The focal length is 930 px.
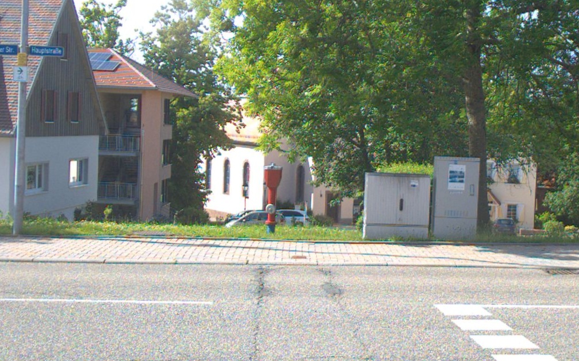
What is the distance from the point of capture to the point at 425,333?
8.40m

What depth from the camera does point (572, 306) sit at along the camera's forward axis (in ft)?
32.4

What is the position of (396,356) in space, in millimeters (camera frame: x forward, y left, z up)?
(7401, -857, -1342)

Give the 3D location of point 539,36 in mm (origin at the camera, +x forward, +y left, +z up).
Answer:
(15500, -4220, 2330)

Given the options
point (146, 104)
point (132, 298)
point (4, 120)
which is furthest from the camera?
point (146, 104)

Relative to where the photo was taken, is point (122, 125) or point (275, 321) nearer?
point (275, 321)

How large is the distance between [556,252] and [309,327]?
23.9 feet

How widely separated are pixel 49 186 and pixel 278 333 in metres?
36.5

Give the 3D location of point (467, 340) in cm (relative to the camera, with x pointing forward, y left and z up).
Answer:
(794, -153, -132)

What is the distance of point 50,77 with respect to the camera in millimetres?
42346

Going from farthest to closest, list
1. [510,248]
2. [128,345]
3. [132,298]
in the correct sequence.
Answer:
[510,248] → [132,298] → [128,345]

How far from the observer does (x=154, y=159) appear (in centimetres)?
6697

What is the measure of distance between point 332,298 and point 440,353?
290 cm

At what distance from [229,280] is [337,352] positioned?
13.9ft

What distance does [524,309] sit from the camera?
966 centimetres

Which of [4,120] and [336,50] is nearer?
[336,50]

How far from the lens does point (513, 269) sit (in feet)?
42.8

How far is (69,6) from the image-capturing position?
4389cm

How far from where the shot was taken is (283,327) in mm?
8571

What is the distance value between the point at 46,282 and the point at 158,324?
312 cm

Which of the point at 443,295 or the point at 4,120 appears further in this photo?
the point at 4,120

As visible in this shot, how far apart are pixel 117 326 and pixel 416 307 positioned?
312cm

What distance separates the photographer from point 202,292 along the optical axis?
34.9 feet
